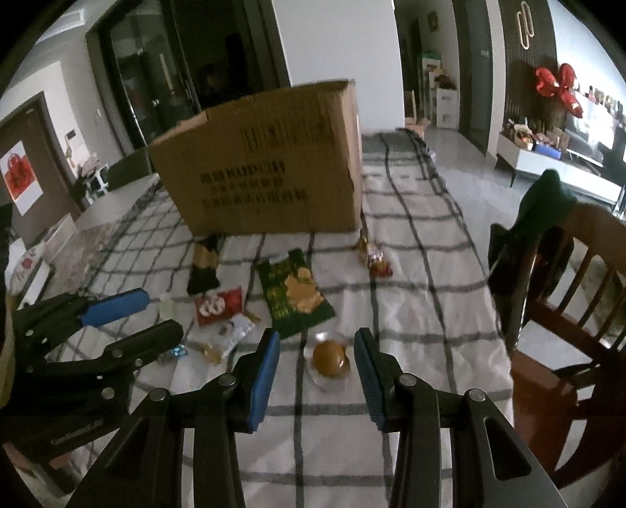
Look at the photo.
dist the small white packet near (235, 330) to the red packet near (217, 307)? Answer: It comes to 2.8cm.
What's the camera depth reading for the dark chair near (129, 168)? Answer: Close to 71.7cm.
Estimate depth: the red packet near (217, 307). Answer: Roughly 20.0cm from the viewpoint.
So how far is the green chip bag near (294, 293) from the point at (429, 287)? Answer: Best guess: 11.9cm.
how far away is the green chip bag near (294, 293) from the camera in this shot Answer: Depth: 20.5cm.
